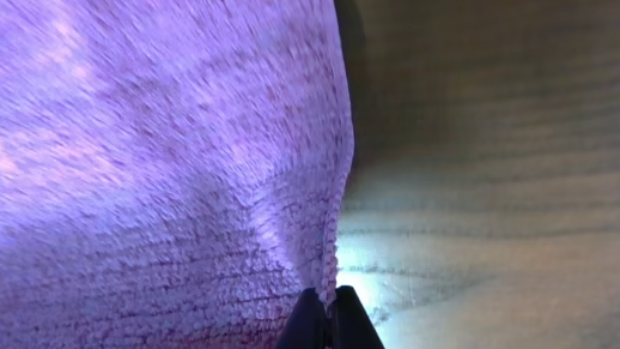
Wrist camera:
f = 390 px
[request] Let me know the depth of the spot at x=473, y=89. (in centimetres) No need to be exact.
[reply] Maybe 11cm.
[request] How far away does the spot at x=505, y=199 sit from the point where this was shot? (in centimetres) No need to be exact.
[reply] 12cm from the camera.
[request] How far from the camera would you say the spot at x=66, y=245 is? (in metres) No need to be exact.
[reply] 0.14m or so.
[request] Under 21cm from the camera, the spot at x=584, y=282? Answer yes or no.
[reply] Yes
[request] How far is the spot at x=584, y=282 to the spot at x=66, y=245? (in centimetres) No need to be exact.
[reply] approx 18cm
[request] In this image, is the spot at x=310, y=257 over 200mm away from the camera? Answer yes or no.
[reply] No
